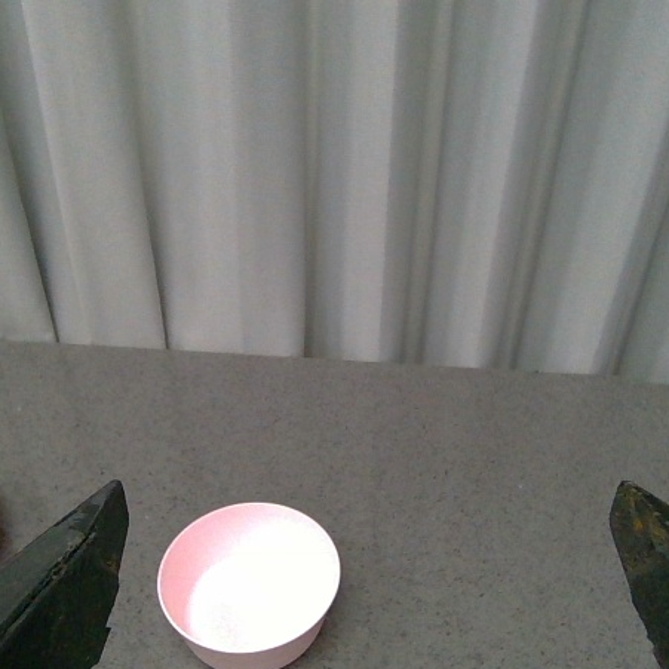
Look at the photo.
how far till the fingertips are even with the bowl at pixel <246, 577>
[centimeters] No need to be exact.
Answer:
23 centimetres
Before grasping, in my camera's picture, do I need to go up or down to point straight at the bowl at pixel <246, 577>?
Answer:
down
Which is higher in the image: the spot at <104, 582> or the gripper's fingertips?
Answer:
the gripper's fingertips
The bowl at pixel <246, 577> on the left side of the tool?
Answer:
yes
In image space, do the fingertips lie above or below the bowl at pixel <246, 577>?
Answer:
above
